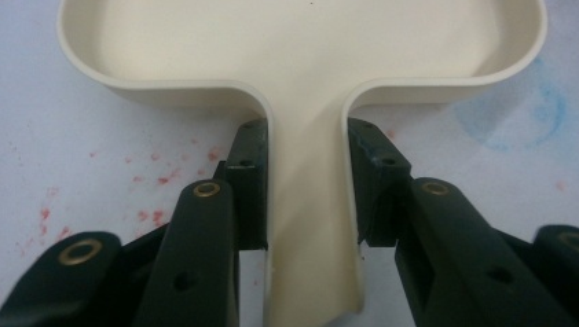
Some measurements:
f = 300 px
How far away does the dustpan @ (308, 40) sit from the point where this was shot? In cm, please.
11.2 cm
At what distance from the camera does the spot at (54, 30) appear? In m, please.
0.146 m
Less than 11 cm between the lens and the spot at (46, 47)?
Nope
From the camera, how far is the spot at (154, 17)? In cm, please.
11.4 cm
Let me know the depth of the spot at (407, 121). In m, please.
0.128 m
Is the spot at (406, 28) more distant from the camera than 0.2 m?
Nope
